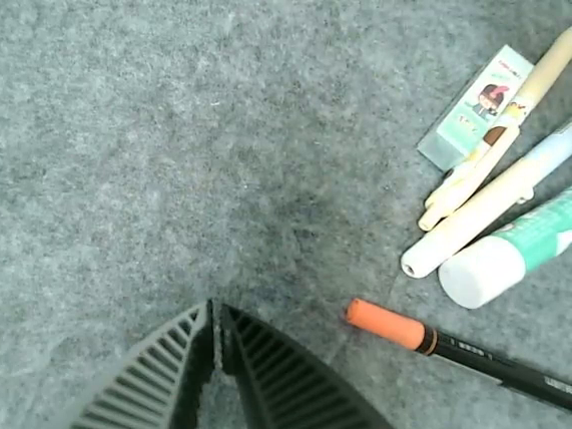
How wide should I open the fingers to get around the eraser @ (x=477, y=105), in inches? 0.6
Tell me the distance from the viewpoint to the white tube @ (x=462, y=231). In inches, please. 6.6
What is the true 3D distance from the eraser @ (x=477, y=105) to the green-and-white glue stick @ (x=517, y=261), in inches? 2.6
